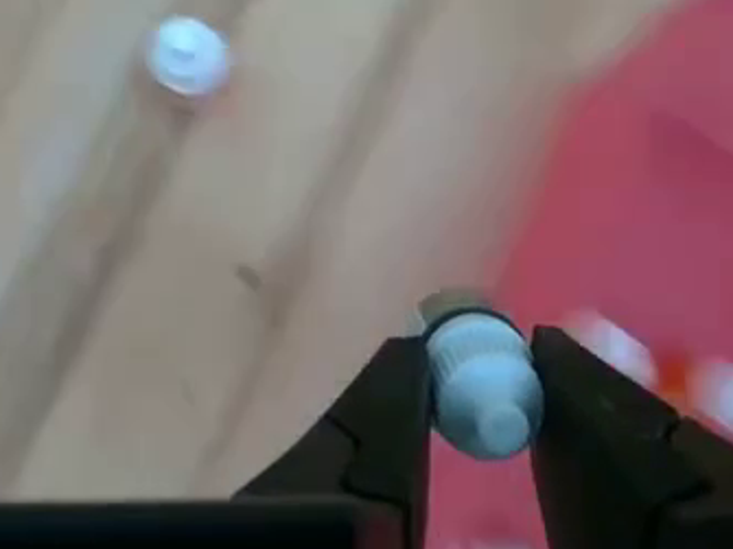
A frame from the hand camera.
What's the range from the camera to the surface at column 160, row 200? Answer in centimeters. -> 19.7
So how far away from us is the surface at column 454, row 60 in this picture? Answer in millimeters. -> 212
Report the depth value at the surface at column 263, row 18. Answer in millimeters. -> 200
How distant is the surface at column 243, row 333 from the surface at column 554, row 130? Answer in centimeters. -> 11.4
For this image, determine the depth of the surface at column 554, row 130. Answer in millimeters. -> 219
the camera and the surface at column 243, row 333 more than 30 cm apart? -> no
